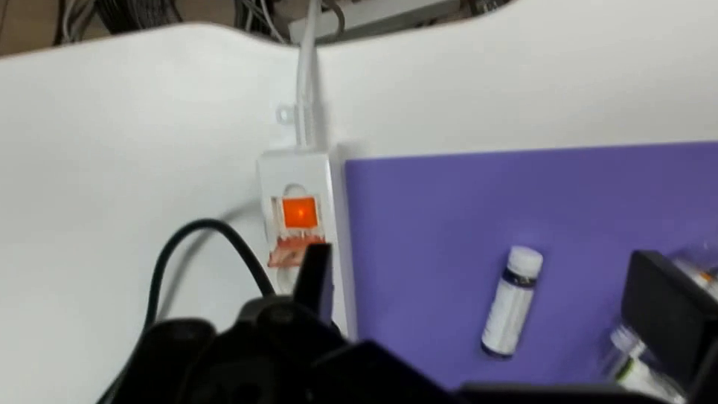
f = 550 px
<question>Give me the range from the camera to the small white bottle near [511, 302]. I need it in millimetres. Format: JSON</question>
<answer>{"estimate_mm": 374}</answer>
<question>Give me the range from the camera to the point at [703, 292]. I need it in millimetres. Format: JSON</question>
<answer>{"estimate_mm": 127}</answer>
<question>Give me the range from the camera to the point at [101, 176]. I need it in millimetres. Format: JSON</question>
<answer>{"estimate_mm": 408}</answer>
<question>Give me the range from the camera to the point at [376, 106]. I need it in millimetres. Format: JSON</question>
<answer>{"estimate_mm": 374}</answer>
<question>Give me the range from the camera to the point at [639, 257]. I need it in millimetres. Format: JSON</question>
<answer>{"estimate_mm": 150}</answer>
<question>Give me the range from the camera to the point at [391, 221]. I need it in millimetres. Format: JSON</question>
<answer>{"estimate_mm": 394}</answer>
